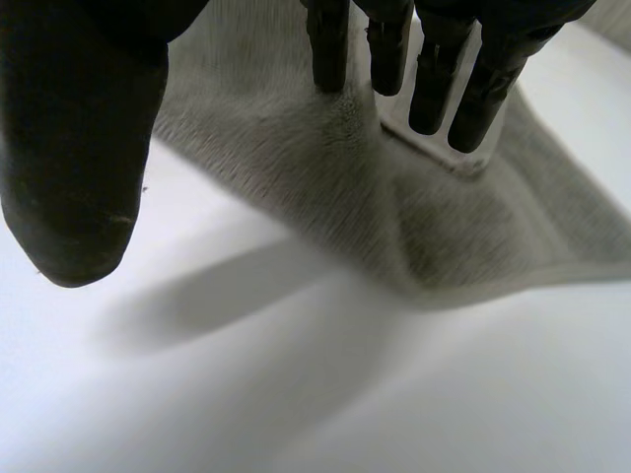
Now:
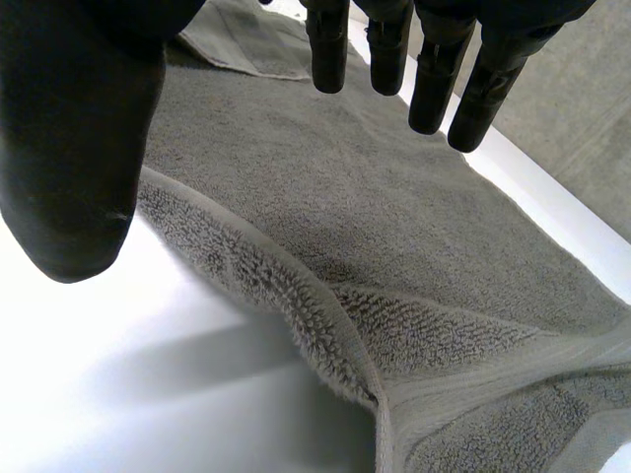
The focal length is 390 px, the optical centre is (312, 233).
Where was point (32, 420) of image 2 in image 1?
[96, 308]
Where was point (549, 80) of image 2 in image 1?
out of view
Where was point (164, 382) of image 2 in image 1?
[214, 266]
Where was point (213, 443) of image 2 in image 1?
[274, 316]
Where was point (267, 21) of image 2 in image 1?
out of view
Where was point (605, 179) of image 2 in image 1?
out of view
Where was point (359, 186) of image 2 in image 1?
hidden
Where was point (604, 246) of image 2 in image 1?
out of view
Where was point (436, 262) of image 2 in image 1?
hidden
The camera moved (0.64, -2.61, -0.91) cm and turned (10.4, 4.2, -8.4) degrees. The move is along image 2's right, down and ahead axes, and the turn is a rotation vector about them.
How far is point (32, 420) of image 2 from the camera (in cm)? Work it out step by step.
Match in image 1: (96, 308)
Lens distortion: small
With the camera's turn undone = (96, 308) rotated by (-10.4, -4.2, 8.4) degrees = (30, 352)
Shift in y = 352 - 420 = -68 px
Pixels from centre = 352 - 233 = 119 px
Depth = (focal length * move down - pixels from centre * move ahead) / shift = (390 * (-2.61) - 119 * (-0.91)) / (-68) = (-1017.9 - (-108.29)) / (-68) = -909.61 / (-68) = 13.4 cm
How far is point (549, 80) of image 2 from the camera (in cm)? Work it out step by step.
Match in image 1: out of view, so can't triangulate
Estimated depth: about 64.6 cm
